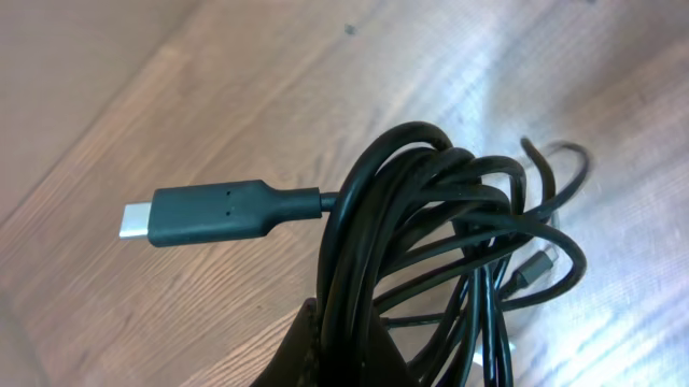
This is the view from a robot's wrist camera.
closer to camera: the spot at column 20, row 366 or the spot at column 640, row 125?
the spot at column 640, row 125
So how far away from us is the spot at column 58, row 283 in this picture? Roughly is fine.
536 millimeters
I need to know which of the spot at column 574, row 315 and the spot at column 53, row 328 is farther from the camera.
the spot at column 53, row 328
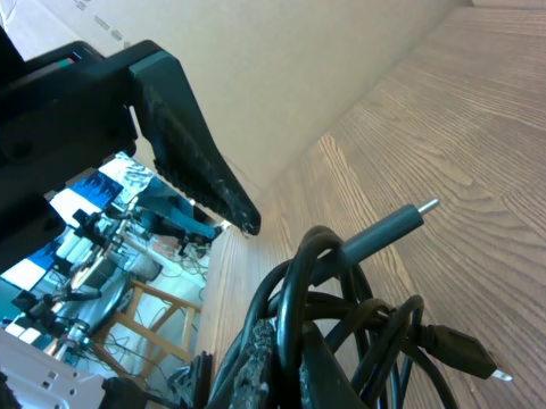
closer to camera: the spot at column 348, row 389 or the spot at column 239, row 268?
the spot at column 348, row 389
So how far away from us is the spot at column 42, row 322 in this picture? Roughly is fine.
1690 millimeters
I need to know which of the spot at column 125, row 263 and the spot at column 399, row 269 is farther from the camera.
the spot at column 125, row 263
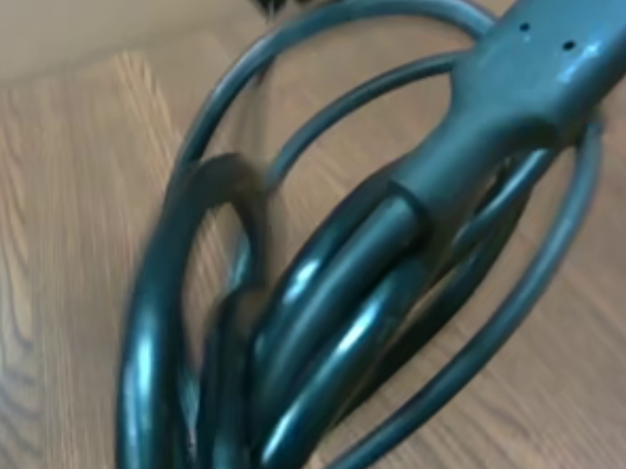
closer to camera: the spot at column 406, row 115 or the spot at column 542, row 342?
the spot at column 542, row 342
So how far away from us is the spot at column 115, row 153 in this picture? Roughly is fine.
681 millimeters
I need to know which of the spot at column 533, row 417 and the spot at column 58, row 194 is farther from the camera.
the spot at column 58, row 194
